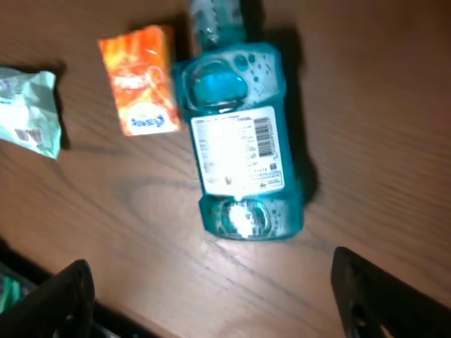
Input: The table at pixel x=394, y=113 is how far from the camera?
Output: Its depth is about 190 millimetres.
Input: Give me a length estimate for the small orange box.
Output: Looks like 72 millimetres.
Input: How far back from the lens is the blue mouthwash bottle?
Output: The depth is 195 millimetres.
